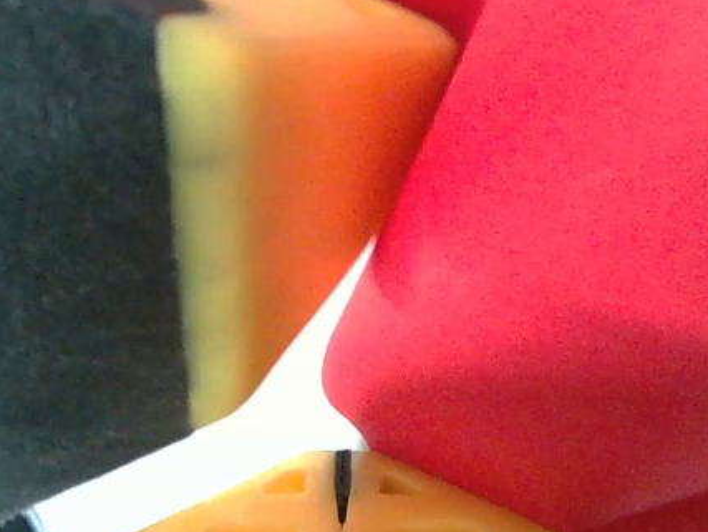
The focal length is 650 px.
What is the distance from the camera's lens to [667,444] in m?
0.06

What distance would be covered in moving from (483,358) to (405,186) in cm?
2.0

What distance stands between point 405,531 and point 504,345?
23 mm

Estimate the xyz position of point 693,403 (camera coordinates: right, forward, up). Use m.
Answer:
(0.029, 0.056, -0.012)

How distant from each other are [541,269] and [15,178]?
46 millimetres

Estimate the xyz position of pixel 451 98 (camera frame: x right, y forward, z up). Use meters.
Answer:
(0.010, 0.066, 0.017)

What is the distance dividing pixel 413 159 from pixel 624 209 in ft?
0.07

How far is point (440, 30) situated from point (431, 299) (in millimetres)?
29

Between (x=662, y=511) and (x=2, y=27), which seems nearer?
(x=2, y=27)

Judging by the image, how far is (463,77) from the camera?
0.213 ft

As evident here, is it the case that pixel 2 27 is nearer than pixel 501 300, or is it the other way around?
pixel 2 27

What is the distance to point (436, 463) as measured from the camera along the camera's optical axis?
8.4cm

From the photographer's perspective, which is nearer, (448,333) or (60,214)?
(60,214)

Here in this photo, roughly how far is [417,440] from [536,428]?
0.064 feet

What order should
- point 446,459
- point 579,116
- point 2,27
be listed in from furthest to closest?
point 446,459 → point 579,116 → point 2,27

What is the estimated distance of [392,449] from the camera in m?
0.09

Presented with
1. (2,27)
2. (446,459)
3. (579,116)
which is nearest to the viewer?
(2,27)

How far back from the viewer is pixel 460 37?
67 mm

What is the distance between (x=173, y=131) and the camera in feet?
0.11

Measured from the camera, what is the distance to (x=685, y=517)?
0.201 ft

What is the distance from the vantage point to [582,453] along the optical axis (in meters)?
0.07

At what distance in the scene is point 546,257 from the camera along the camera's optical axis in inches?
2.43

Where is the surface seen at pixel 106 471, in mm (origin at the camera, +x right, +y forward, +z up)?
(-21, 54, -17)
